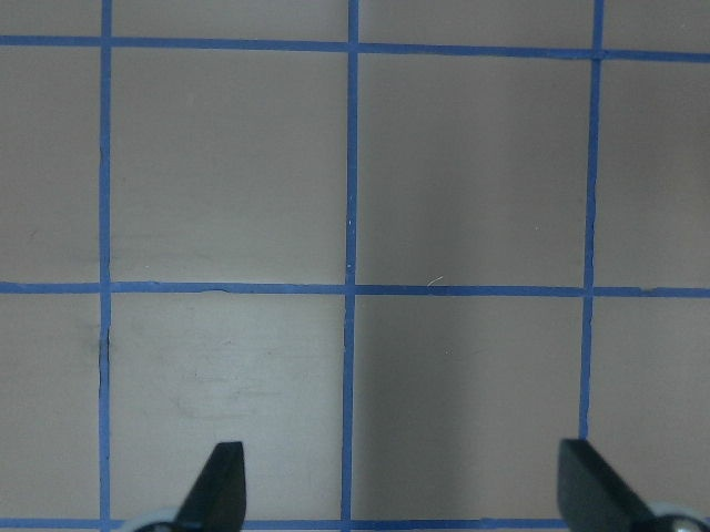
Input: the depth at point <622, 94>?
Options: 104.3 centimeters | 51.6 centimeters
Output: 51.6 centimeters
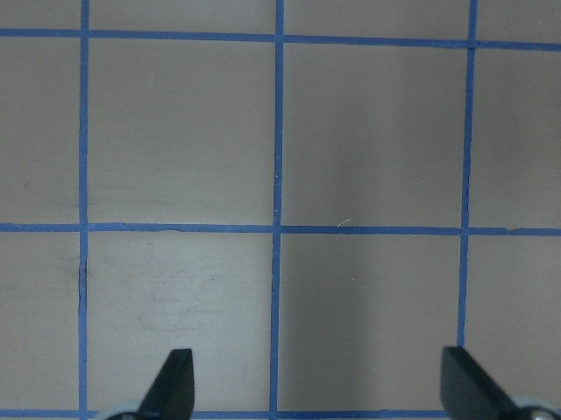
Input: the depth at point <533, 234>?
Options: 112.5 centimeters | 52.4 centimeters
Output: 52.4 centimeters
